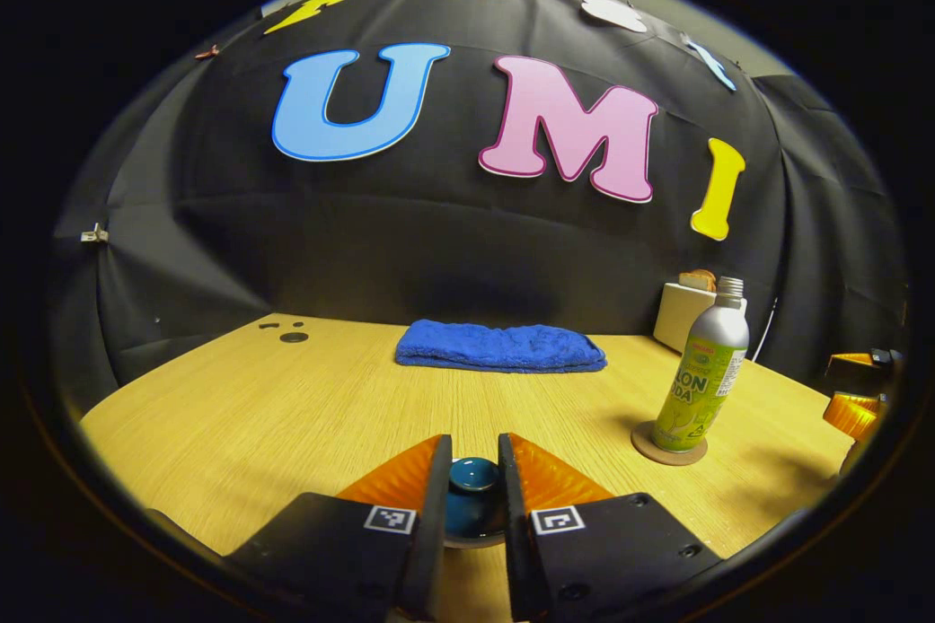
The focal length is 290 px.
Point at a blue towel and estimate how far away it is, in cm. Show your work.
Location: (526, 350)
Edge pixels: (398, 342), (603, 352)
Apparent size = √((603 - 398)² + (352 - 342)²) = 205 px
True size ≈ 30.0 cm
Distance = focal length · true size / apparent size = 290 · 30.0 / 205 = 42.4 cm
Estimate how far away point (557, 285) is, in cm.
57.0
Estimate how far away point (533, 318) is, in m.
0.591
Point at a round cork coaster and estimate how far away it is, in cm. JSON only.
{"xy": [666, 458], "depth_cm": 18.6}
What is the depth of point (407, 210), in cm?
46.8
